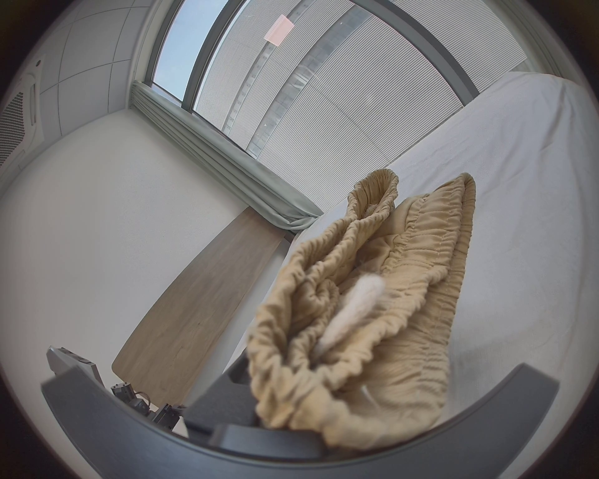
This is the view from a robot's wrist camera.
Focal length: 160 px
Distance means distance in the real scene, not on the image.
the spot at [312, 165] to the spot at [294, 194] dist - 25.6 cm
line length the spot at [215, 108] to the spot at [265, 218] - 106.0 cm
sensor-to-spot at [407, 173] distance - 57.4 cm
